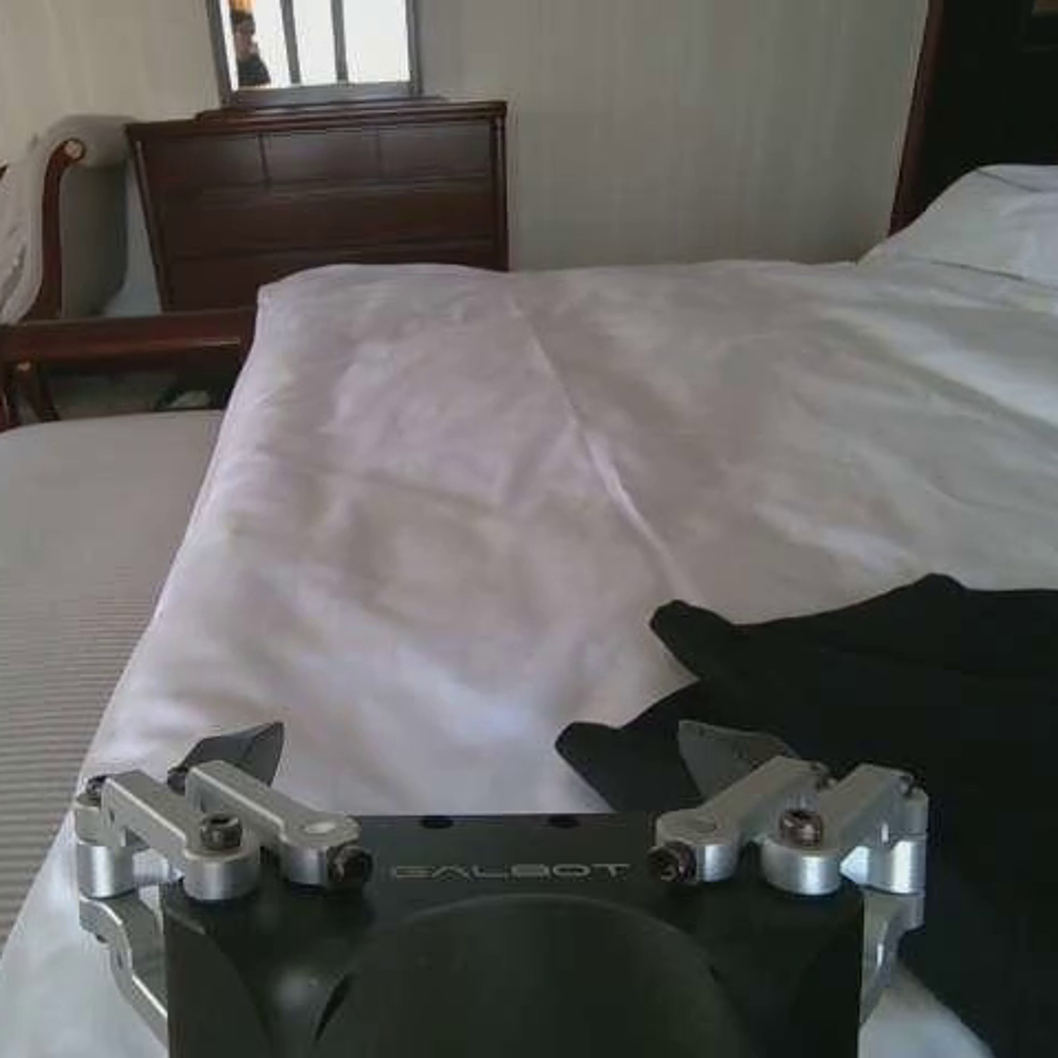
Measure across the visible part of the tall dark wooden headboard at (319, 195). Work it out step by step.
Actual span: about 113.5 cm
Edges: (146, 221), (504, 168)
Span in the image = sqrt((504 - 146)^2 + (221 - 168)^2) = 362 px
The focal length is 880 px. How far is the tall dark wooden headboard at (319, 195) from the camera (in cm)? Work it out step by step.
Depth = focal length * actual span / span in the image = 880 * 113.5 / 362 = 275.9 cm
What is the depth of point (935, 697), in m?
0.385
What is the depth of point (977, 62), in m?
2.976
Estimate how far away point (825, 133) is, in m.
3.211
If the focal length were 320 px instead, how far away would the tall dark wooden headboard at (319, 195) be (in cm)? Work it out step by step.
Depth = focal length * actual span / span in the image = 320 * 113.5 / 362 = 100.3 cm
